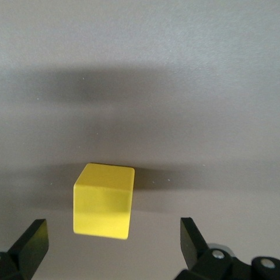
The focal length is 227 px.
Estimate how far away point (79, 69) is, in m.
0.209
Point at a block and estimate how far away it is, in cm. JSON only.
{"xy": [103, 201], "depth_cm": 19.6}
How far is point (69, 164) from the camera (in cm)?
23.8
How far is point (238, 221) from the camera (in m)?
0.244
